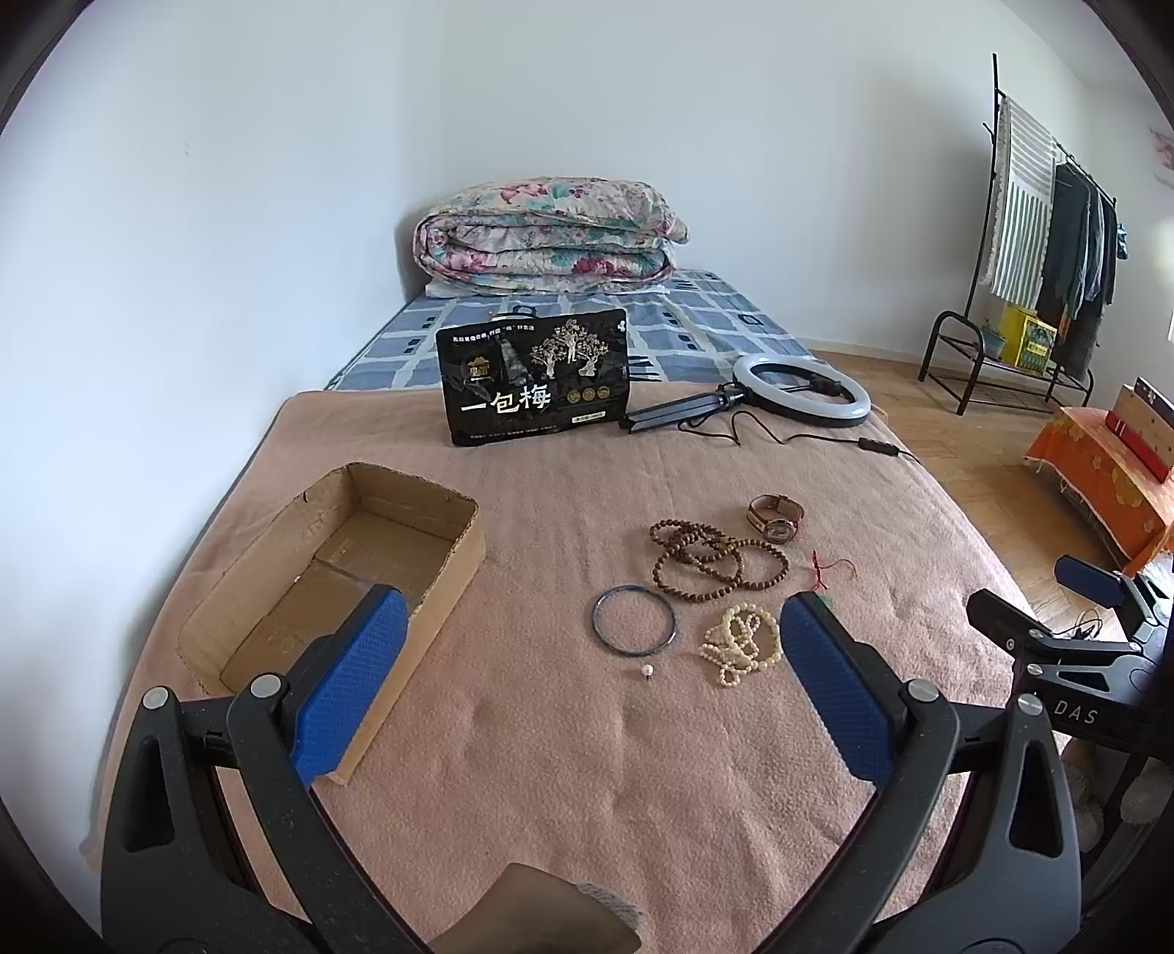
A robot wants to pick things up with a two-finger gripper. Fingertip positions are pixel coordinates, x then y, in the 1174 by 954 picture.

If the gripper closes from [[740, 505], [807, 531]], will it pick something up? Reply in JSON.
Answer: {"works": true}

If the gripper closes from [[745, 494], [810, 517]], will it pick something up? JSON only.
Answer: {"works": false, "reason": "slips"}

